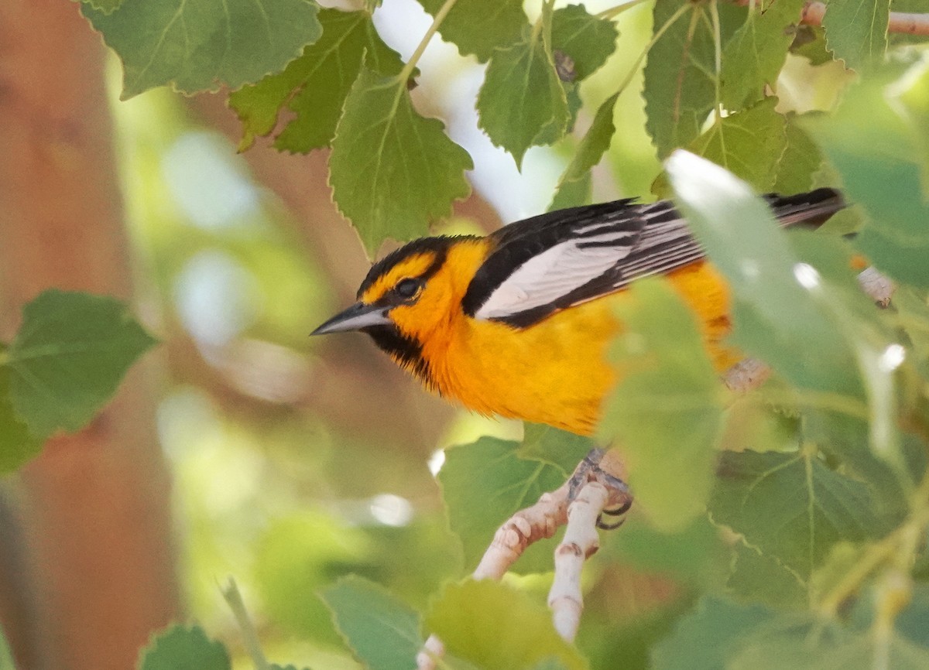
the bullock's oriole physical width (centimeters)	6.1
the bullock's oriole depth (from camera) (centimeters)	48.2
